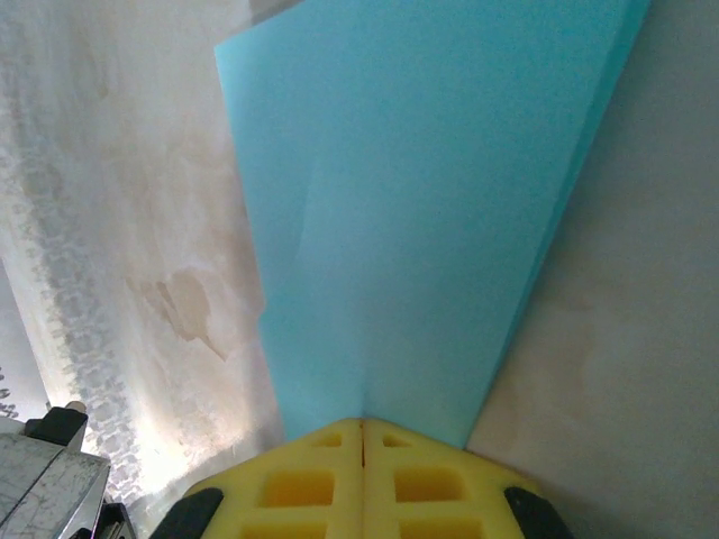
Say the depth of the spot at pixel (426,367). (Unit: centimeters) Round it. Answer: 8 centimeters
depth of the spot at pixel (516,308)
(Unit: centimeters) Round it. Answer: 6 centimeters
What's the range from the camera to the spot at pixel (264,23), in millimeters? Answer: 81 millimeters
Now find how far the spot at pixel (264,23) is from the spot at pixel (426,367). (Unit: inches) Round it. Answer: 3 inches
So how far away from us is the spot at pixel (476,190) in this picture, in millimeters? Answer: 60 millimeters
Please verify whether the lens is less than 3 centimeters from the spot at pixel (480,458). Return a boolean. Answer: False
